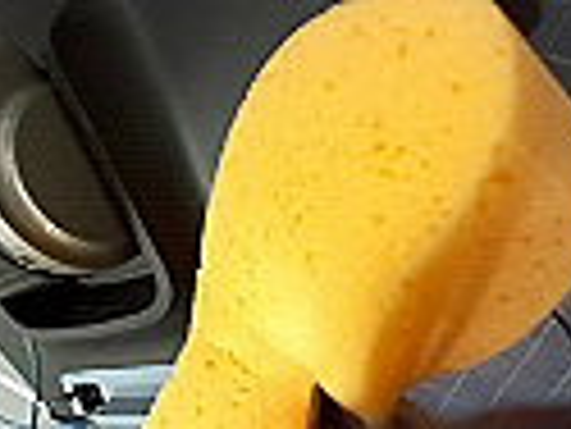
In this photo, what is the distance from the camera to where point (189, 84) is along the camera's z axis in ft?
0.752

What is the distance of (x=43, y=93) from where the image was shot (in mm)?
222

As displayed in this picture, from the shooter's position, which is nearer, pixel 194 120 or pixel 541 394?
pixel 194 120

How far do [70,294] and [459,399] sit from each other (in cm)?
59.0

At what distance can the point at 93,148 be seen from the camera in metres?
0.230

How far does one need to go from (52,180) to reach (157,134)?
0.064 meters

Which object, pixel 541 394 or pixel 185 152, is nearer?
pixel 185 152

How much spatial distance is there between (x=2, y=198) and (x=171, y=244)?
3.65 inches

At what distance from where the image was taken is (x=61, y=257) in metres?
0.217

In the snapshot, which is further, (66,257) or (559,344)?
(559,344)

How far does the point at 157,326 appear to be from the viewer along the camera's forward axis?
0.942 feet

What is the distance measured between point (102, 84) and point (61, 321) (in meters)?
0.206

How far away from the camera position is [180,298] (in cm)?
26.7

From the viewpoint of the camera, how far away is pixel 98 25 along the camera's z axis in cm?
23.1

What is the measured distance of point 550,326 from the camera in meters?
0.539

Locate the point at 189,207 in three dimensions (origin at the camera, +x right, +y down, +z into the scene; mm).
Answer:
(-62, -4, 255)

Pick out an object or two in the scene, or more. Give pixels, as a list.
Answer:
- sponge [395,216]

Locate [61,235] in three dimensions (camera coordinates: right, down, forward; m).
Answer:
(-0.122, 0.011, 0.214)
